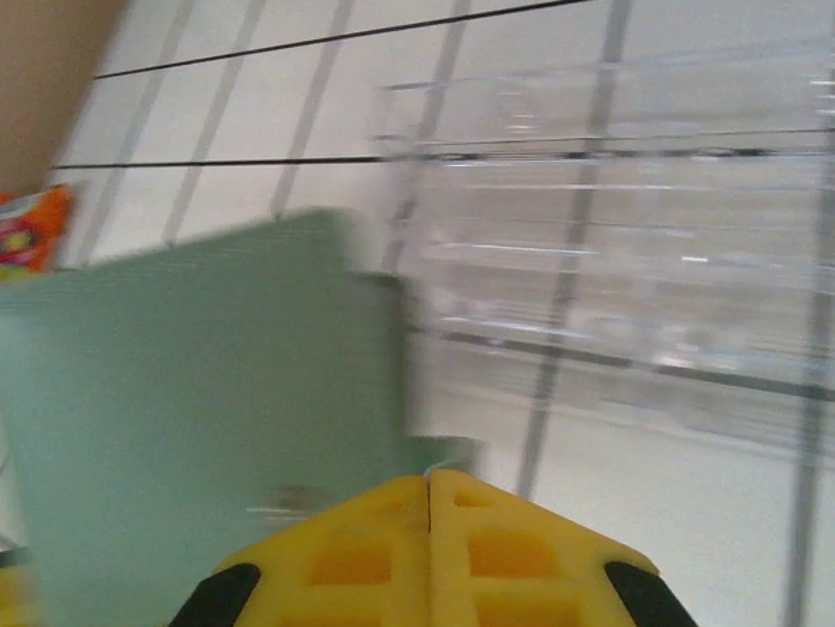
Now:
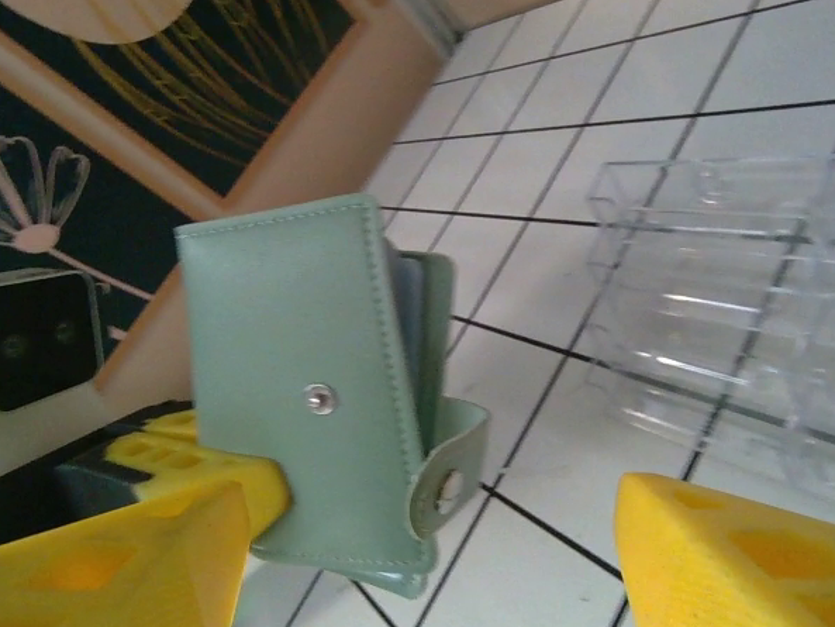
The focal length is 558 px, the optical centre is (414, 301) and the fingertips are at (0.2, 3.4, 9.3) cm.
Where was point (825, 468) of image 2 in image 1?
[679, 405]
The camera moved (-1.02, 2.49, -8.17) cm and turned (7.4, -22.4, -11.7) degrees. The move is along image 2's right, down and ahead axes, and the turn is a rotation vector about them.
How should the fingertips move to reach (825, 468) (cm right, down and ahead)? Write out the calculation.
In image 1: (679, 405)
Lens distortion: small
Corrected for the turn = (679, 405) rotated by (-7.4, 22.4, 11.7) degrees = (1001, 634)
Shift in x = 1001 - 825 = 176 px
Pixels from centre = 1001 - 414 = 587 px
Depth = (focal length · move right - pixels from centre · move ahead) / shift = (558 · (-1.02) - 587 · (-8.17)) / 176 = (-569.16 - (-4795.79)) / 176 = 4226.63 / 176 = 24.0 cm
Right of the camera ≈ 17.9 cm
Down from the camera ≈ 7.3 cm
Offset = (right, down, depth) - fingertips = (17.9, 7.3, 24.0) - (0.2, 3.4, 9.3) = (17.7, 3.9, 14.7) cm
Would the fingertips close on that exact spot? no
